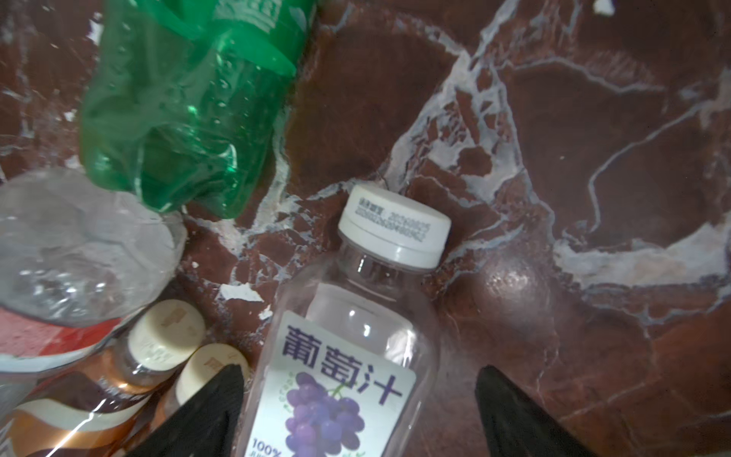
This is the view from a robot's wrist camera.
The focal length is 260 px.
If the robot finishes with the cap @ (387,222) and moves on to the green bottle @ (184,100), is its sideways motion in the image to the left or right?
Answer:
Left.
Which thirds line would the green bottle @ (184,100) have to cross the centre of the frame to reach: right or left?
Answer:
Right.
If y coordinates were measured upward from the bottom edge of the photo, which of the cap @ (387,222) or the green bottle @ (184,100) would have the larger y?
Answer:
The green bottle.
